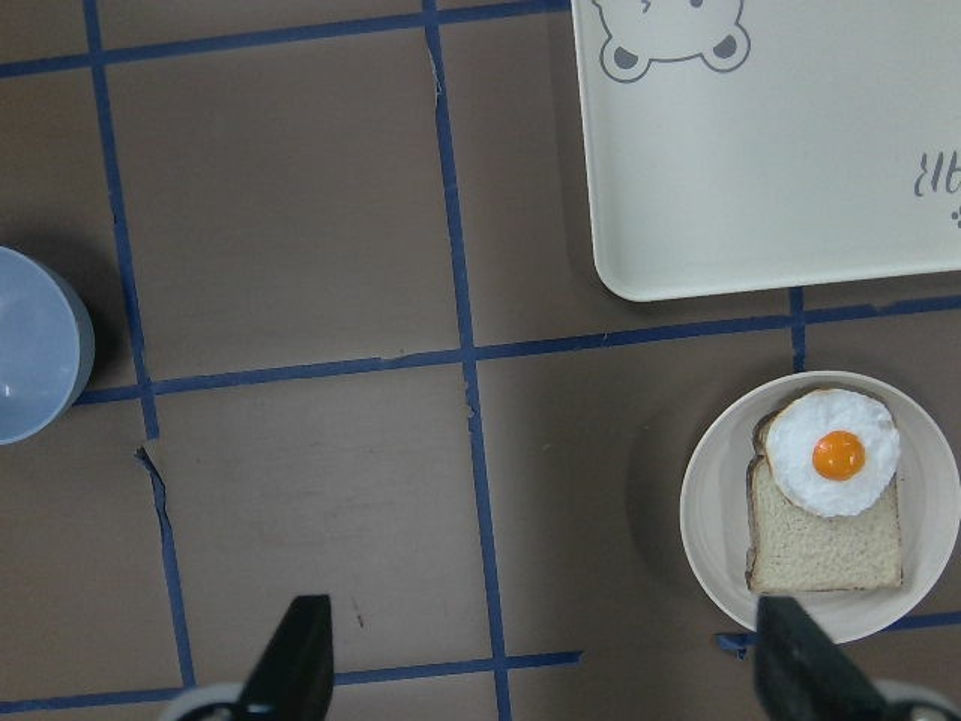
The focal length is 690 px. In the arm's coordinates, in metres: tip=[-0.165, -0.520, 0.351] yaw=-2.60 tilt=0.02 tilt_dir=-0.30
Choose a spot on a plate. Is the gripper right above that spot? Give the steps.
Plate: pixel (712, 491)
Going straight down, the gripper lands at: (509, 397)
Error right in the picture ~ 0.150 m
Error up in the picture ~ -0.071 m
Picture right, in the arm's axes = (cos(yaw), sin(yaw)) = (cos(-2.60), sin(-2.60)) = (-0.857, -0.516)
Picture up, in the arm's axes = (-sin(yaw), cos(yaw)) = (0.516, -0.857)
Move = error right * picture right + error up * picture up = 0.150 * (-0.857, -0.516) + (-0.071) * (0.516, -0.857) = (-0.165, -0.017) m
Goal = tip + move = (-0.165, -0.520) + (-0.165, -0.017) = (-0.330, -0.537) m
Length of the move = sqrt((-0.165)**2 + (-0.017)**2) = 0.166 m
Lined up (within 0.02 m)? 0.166 >= 0.02, so no
